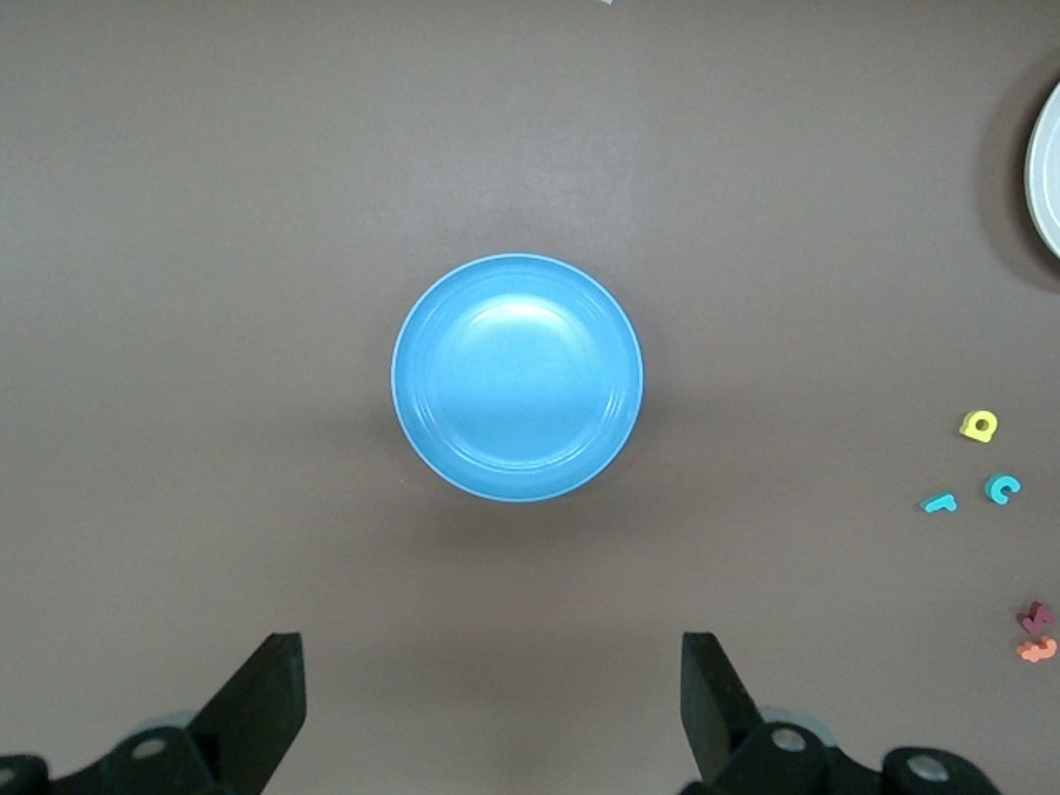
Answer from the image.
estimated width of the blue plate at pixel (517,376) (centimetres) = 19.7
